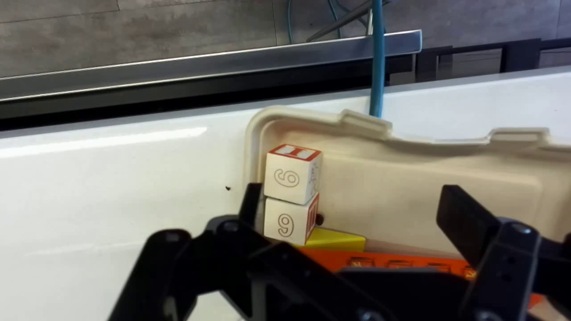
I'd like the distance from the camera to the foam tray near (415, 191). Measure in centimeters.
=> 22.6 centimeters or so.
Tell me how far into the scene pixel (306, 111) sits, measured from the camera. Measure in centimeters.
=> About 21.2 centimeters from the camera.
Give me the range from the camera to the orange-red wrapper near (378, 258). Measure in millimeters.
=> About 227 millimeters from the camera.
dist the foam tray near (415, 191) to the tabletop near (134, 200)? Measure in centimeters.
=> Looks like 20.6 centimeters.
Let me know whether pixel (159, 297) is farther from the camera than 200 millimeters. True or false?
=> False.
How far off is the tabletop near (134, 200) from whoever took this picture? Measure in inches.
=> The tabletop near (134, 200) sits about 9.8 inches away.
